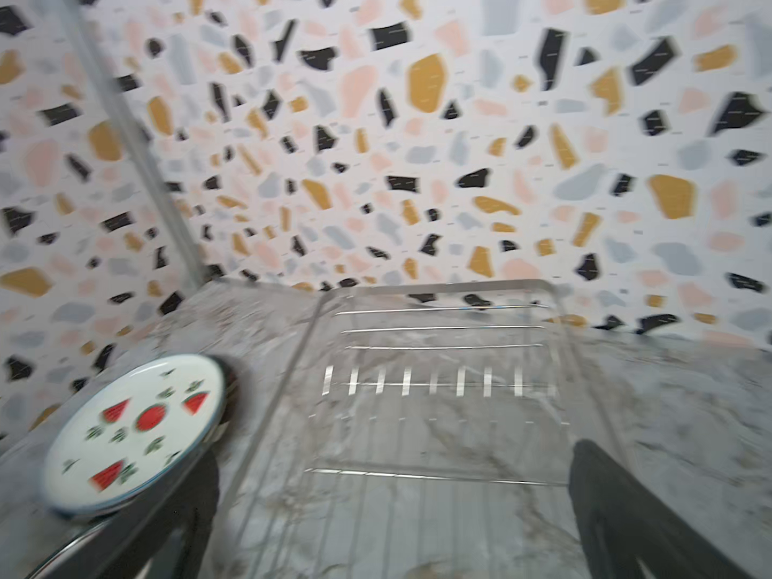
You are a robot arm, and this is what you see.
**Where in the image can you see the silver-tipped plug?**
I can't answer that: there isn't a silver-tipped plug in the photo.

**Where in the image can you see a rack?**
(445, 382)

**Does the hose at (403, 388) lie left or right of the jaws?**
There isn't a hose in this view.

